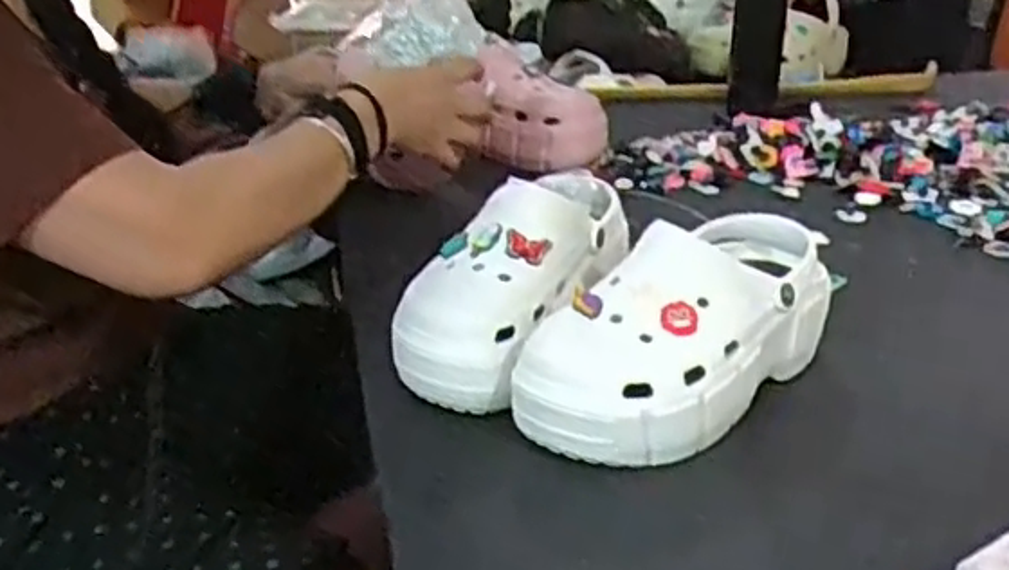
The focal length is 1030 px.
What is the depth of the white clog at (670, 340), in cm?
67.5
